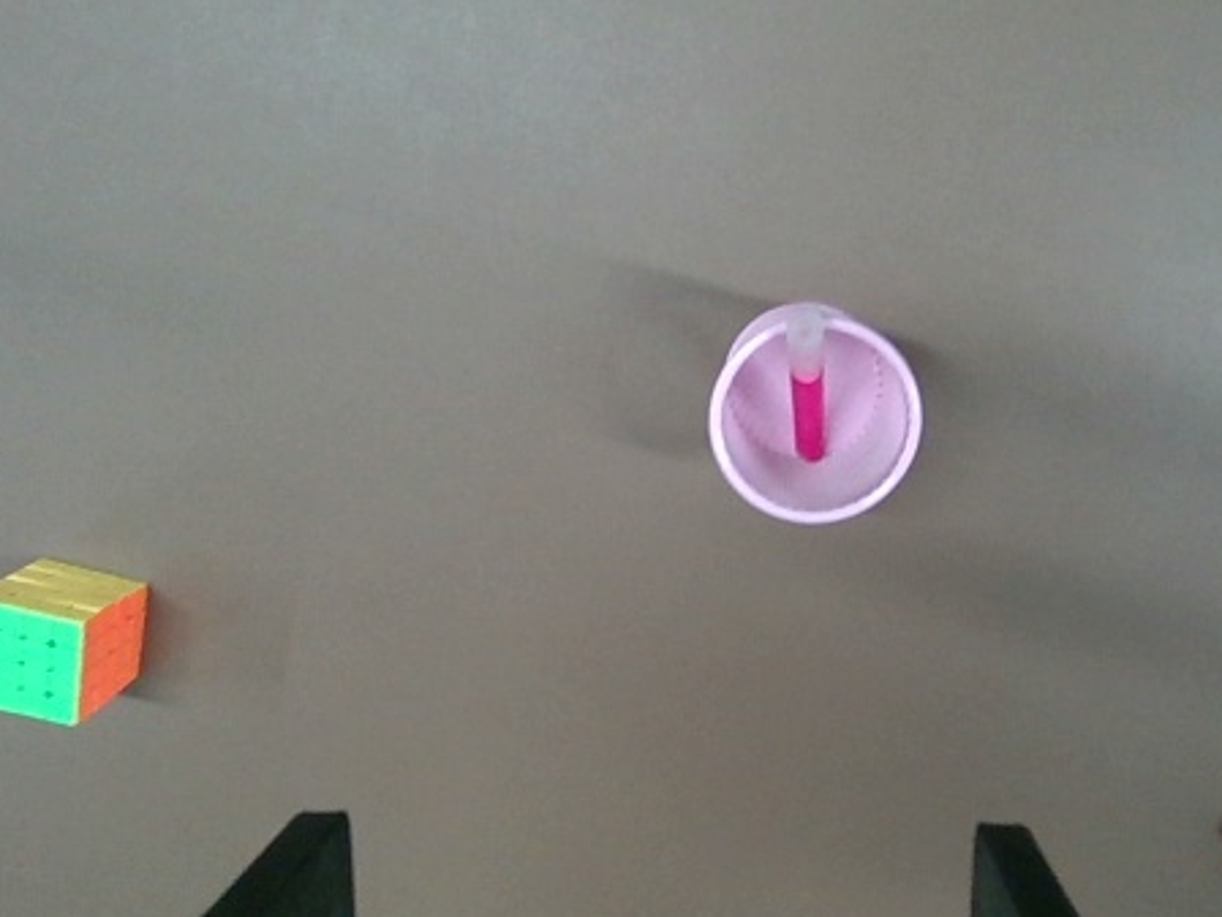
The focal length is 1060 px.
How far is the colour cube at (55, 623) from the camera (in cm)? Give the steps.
Physical size ≈ 8.2 cm
Edges: (34, 718), (69, 564)
Size in the image = sqrt((69 - 34)^2 + (718 - 564)^2) = 158 px
Distance = focal length * physical size / size in the image = 1060 * 8.2 / 158 = 55.0 cm
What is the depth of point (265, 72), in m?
0.505
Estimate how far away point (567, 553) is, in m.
0.569
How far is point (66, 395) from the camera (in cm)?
55.0
